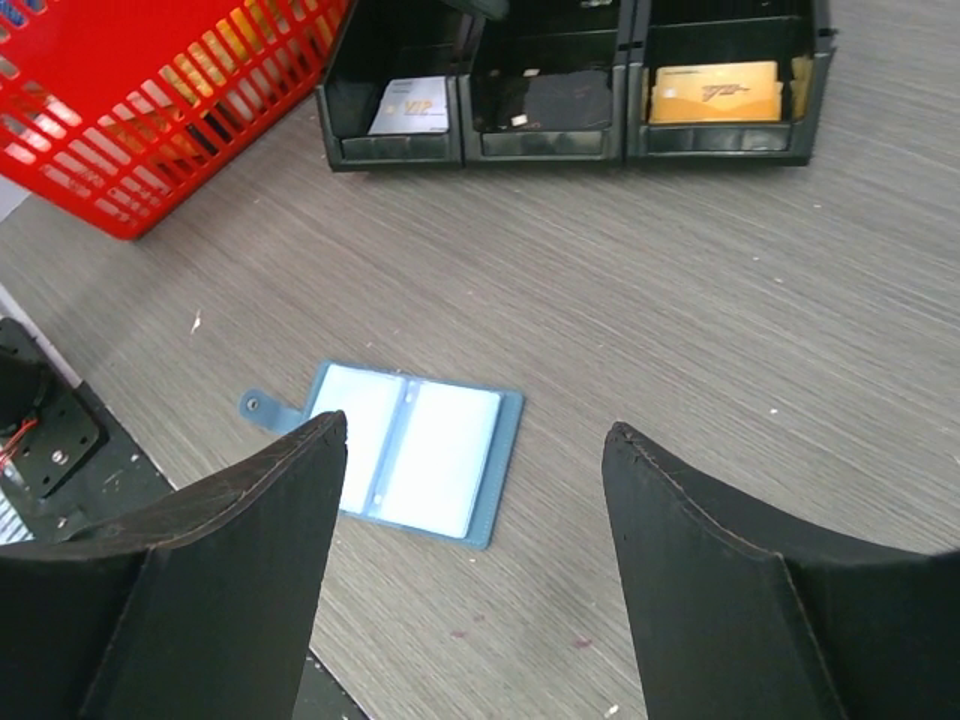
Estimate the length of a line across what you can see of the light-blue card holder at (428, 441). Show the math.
Physical size ≈ 19.2 cm
Edge pixels: (238, 407), (506, 473)
Size in pixels = √((506 − 238)² + (473 − 407)²) = 276 px
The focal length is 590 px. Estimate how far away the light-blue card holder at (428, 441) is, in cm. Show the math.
Depth = focal length × physical size / size in pixels = 590 × 19.2 / 276 = 41.0 cm
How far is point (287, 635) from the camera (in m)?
0.108
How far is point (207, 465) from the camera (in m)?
0.436
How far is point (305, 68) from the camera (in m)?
0.553
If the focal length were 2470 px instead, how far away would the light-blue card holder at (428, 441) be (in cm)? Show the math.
Depth = focal length × physical size / size in pixels = 2470 × 19.2 / 276 = 171.8 cm
